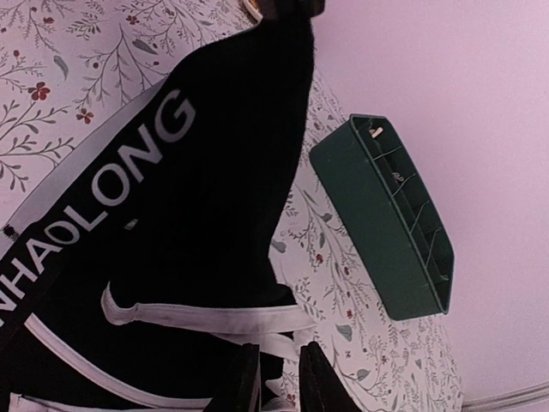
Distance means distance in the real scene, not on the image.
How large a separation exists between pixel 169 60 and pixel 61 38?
0.124 meters

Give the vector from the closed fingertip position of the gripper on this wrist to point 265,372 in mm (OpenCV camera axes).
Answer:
(-9, 77, 105)

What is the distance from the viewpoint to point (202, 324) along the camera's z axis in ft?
0.597

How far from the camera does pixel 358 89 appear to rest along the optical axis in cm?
58.0

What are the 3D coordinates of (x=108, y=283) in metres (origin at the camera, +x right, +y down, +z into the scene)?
(-0.101, 0.048, 0.152)

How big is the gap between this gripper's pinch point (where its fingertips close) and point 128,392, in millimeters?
112

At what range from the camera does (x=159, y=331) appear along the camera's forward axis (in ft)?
0.537

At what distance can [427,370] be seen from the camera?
0.417 m

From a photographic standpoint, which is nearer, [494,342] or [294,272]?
[294,272]

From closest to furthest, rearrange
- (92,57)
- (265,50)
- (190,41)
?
1. (265,50)
2. (92,57)
3. (190,41)

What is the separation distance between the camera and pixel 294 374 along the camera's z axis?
0.228 metres

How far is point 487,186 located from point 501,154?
0.228ft

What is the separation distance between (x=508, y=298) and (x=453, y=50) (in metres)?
0.519

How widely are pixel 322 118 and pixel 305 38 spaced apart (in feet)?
1.505

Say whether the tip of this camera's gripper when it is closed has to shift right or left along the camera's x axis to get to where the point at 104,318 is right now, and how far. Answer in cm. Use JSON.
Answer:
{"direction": "left", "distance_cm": 10.3}

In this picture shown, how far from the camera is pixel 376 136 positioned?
0.515 metres

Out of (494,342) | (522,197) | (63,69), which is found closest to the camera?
(63,69)

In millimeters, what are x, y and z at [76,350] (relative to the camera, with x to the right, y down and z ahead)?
(-112, 82, 123)

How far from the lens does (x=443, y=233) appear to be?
0.505 meters

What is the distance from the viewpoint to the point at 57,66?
181 mm

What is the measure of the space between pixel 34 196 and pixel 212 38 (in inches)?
13.08

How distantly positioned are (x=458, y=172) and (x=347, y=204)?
11.54 inches

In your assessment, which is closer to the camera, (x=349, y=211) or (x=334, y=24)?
(x=349, y=211)

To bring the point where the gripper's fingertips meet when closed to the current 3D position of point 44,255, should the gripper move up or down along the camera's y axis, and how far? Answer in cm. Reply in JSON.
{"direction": "up", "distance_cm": 2.2}

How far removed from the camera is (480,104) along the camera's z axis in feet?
1.443

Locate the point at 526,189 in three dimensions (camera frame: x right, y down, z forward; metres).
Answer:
(0.476, -0.028, 0.414)
